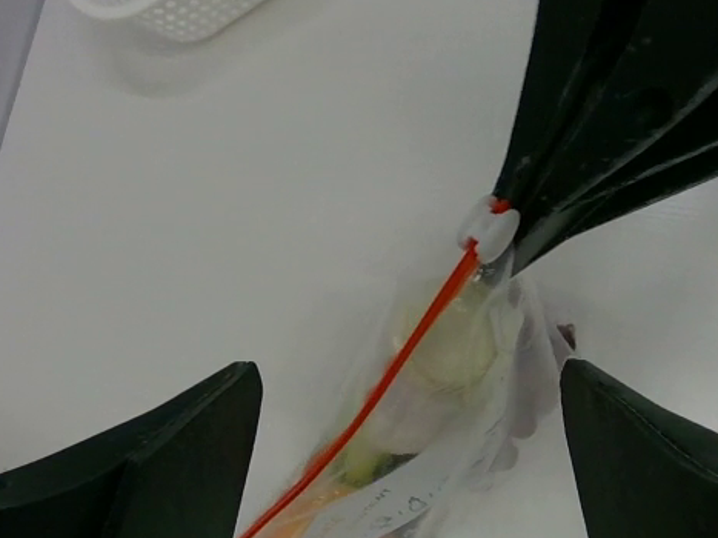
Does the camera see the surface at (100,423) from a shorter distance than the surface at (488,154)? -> no
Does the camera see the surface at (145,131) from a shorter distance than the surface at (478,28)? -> no
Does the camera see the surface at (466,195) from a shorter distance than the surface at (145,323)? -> yes
